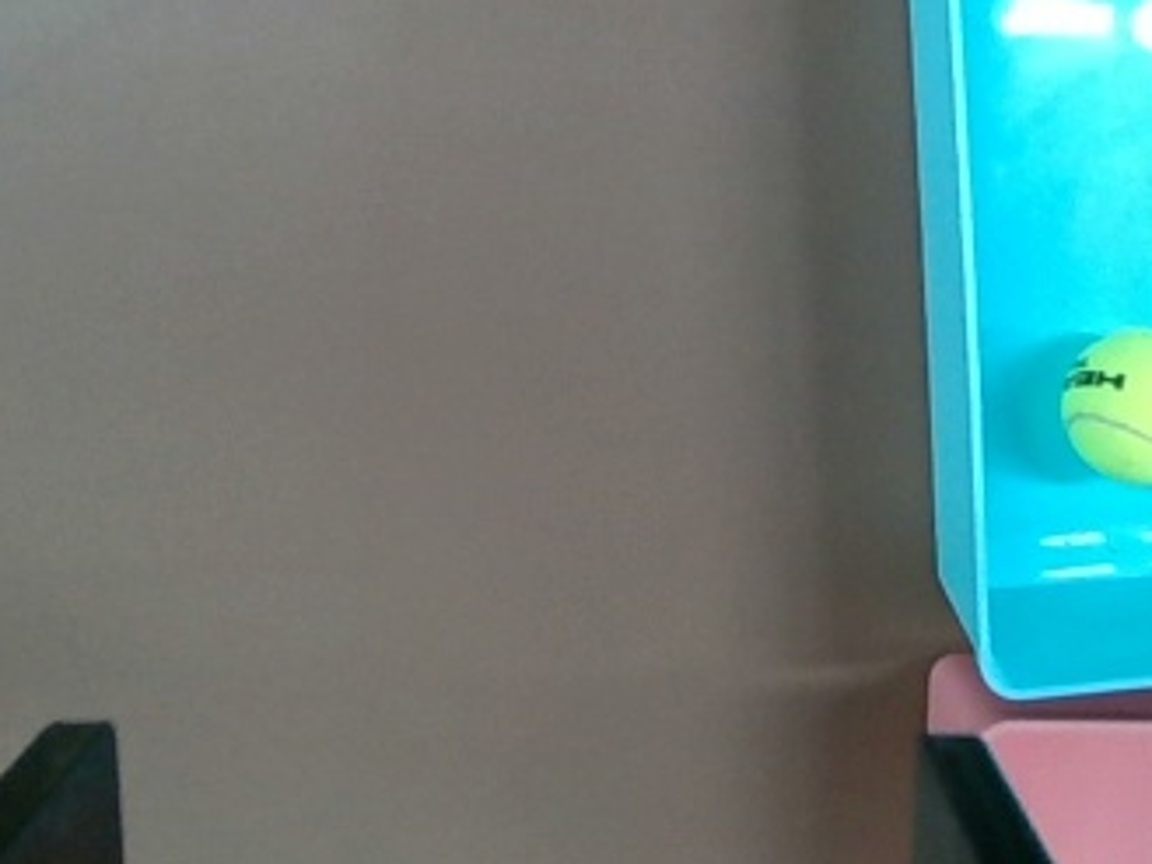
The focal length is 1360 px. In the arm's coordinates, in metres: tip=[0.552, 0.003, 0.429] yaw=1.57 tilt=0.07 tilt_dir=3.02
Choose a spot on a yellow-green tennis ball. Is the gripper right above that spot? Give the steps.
Yellow-green tennis ball: at (1143, 397)
Spot straight below the gripper: (575, 363)
Offset right in the image ≈ 0.229 m
Offset up in the image ≈ -0.010 m
Image right, in the arm's axes = (cos(yaw), sin(yaw)) = (cos(1.57), sin(1.57)) = (0.001, 1.000)
Image up, in the arm's axes = (-sin(yaw), cos(yaw)) = (-1.000, 0.001)
Move = offset right × image right + offset up × image up = 0.229 × (0.001, 1.000) + (-0.010) × (-1.000, 0.001) = (0.010, 0.229) m
Target = tip + move = (0.552, 0.003) + (0.010, 0.229) = (0.562, 0.232) m
Length of the move = √(0.010² + 0.229²) = 0.229 m
Lined up (within 0.02 m)? 0.229 ≥ 0.02, so no
